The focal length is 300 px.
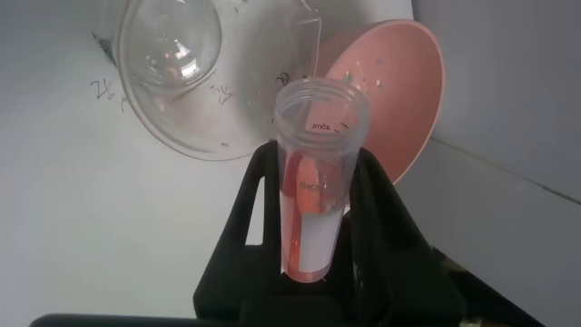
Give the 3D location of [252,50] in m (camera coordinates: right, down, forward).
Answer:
(-0.027, -0.088, 0.224)

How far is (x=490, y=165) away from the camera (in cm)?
36.4

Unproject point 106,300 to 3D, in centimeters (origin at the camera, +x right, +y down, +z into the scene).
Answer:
(-15.7, 11.5, 25.2)

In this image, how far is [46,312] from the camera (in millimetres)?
229

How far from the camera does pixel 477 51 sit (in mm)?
274

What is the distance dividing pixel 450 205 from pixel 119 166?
474 mm

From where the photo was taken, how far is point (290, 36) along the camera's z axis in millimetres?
236

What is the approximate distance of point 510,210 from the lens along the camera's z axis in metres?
0.375

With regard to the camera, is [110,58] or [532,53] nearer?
[110,58]

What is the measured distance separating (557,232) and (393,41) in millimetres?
308

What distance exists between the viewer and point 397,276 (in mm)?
70

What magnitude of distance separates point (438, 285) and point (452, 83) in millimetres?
318

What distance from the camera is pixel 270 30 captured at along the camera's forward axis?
0.735 ft

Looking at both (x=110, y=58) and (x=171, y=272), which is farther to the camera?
(x=171, y=272)

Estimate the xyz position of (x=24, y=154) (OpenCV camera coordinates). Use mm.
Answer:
(-159, -7, 176)

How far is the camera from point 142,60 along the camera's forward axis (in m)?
0.186

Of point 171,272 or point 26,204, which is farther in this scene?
point 171,272

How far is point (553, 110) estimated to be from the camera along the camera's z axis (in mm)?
253

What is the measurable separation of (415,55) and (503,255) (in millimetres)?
366

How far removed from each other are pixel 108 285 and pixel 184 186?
0.107 metres

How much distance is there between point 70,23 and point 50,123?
6.0 cm

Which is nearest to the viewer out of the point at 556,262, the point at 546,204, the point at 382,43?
the point at 382,43

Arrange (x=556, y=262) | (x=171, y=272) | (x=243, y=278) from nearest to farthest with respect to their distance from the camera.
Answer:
(x=243, y=278)
(x=171, y=272)
(x=556, y=262)
